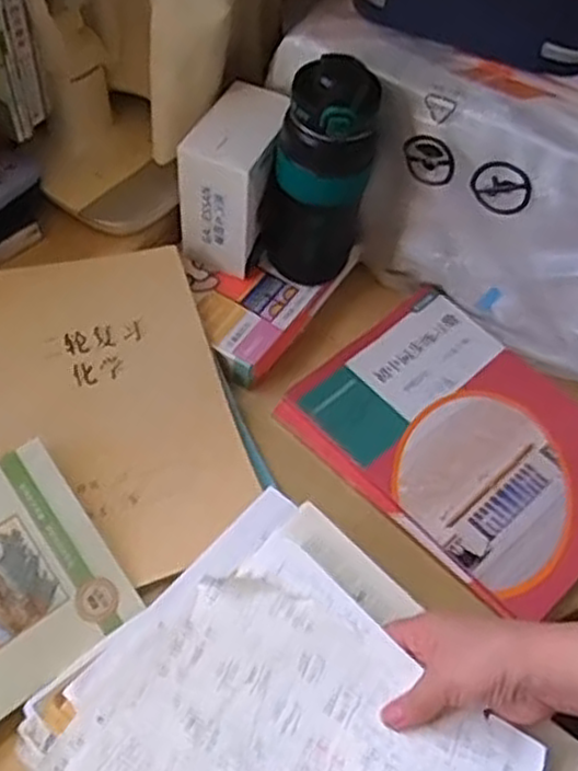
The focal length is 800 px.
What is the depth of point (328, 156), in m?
0.686
